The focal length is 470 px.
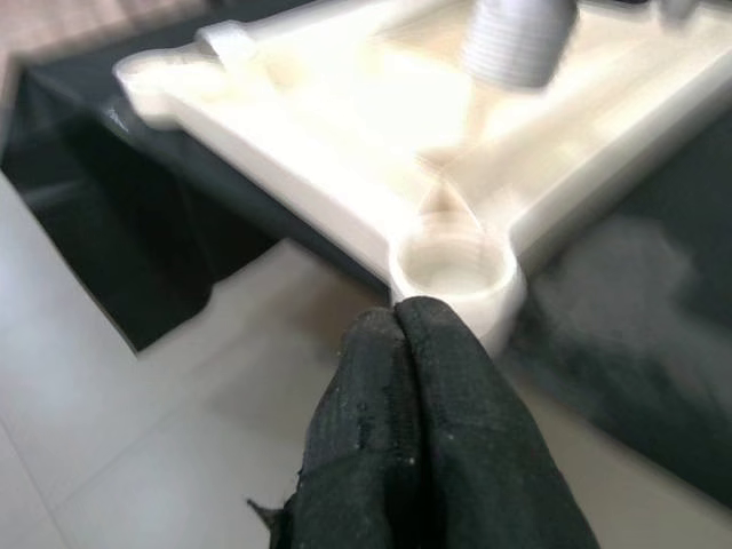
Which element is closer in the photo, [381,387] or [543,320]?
[381,387]

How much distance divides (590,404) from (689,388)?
0.154ft

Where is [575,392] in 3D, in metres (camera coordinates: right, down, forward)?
(0.094, 0.056, 0.217)

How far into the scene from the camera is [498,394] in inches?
2.52

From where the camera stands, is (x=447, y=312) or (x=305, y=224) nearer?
(x=447, y=312)

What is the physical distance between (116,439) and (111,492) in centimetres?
9.6

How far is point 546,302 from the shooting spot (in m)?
0.24

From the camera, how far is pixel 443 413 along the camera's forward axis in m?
0.06

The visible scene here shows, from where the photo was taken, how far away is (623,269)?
0.26 meters

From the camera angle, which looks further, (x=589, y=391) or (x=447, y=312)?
(x=589, y=391)

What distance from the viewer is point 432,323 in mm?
78

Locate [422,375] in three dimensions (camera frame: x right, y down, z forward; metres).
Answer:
(0.007, 0.015, 0.069)

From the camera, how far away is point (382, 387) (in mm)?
67

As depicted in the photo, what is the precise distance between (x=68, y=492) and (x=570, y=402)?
0.98m

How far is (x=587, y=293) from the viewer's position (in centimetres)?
24.8

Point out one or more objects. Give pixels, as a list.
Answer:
- corner socket [455,272]

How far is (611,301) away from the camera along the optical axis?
0.808ft
